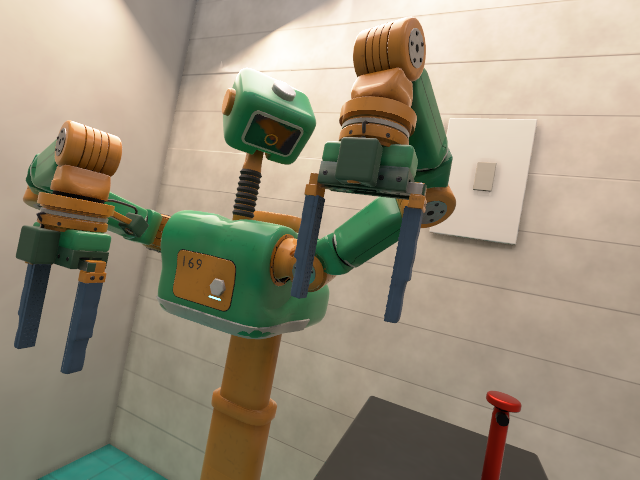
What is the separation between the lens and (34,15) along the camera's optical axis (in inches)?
45.93

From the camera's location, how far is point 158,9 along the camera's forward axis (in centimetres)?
158.6

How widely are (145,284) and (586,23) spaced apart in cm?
214.4

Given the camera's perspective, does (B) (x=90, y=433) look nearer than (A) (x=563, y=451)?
No

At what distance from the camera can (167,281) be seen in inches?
24.37

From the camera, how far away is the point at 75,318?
0.341m

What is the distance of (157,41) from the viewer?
1.608 meters

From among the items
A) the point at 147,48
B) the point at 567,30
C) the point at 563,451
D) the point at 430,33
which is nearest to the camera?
the point at 563,451

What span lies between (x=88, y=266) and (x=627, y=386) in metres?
1.363

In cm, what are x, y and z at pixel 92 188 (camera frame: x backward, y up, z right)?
(-35.9, 5.7, -25.0)

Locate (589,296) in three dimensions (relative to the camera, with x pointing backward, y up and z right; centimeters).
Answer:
(-101.4, -17.5, 83.6)

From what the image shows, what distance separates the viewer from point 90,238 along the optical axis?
35.0 centimetres

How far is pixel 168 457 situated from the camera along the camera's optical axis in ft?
5.149

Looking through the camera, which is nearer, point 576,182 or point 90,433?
point 576,182

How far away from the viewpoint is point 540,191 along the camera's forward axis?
1.089m

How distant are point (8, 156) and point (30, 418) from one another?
106.7 cm

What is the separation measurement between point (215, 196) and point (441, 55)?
115.3 centimetres

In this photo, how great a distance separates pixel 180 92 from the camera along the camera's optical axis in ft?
5.780

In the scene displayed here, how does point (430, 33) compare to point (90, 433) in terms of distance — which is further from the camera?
point (90, 433)

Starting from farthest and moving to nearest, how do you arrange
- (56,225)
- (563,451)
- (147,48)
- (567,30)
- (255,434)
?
1. (147,48)
2. (567,30)
3. (563,451)
4. (255,434)
5. (56,225)

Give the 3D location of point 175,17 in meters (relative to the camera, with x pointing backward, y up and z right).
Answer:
(-1.676, 1.142, -0.742)

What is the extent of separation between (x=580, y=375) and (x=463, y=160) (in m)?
0.776

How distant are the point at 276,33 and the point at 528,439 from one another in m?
1.910
